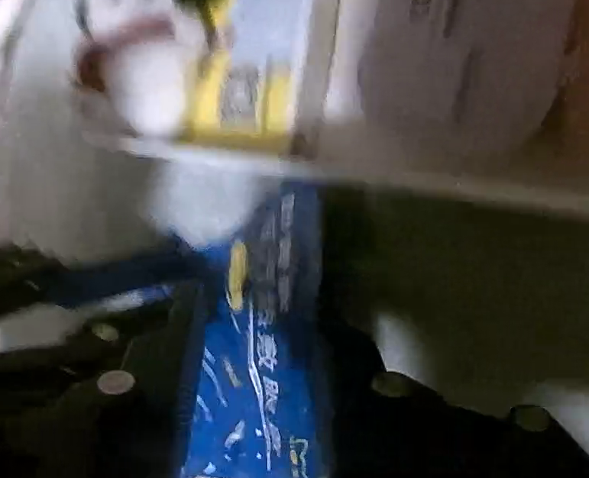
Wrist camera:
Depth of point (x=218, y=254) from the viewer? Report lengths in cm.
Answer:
17.9 centimeters
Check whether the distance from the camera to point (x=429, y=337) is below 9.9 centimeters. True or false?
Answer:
False
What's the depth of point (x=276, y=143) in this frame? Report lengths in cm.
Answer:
14.0 centimeters
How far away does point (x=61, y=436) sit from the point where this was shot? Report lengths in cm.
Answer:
6.4 centimeters
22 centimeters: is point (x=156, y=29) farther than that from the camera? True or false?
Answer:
False
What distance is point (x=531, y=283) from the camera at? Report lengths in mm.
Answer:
107 millimeters
